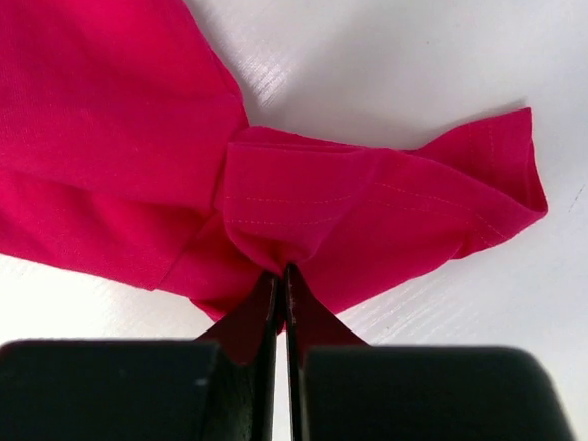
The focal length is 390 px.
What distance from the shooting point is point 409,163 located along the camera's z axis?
0.452 feet

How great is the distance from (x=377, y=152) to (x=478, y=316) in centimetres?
10.1

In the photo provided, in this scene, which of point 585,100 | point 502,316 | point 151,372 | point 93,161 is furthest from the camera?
point 502,316

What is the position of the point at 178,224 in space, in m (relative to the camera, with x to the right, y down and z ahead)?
(-0.041, 0.001, 0.138)

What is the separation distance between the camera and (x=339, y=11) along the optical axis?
13.7 centimetres

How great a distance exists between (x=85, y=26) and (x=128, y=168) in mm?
48

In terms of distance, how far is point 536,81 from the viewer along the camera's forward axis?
144mm

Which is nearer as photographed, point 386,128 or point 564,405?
point 386,128

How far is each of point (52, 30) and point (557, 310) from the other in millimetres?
228

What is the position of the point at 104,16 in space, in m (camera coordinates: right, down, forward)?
(-0.060, -0.064, 0.122)

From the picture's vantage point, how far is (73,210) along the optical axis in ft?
0.433

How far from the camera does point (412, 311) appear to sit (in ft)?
0.594

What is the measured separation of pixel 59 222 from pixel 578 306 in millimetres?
218

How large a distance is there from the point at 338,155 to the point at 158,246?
2.72 inches

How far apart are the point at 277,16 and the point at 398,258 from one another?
101 mm

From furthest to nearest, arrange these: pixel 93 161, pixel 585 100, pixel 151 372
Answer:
pixel 585 100 → pixel 93 161 → pixel 151 372

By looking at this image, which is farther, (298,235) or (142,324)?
(142,324)

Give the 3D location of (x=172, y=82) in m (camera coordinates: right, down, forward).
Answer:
(-0.040, -0.045, 0.127)

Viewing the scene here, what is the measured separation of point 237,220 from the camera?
0.130 m

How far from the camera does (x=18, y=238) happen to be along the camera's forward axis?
0.134 meters

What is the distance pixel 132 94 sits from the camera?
12.3cm

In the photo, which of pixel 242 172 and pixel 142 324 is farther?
pixel 142 324

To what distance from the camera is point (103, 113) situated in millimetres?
119
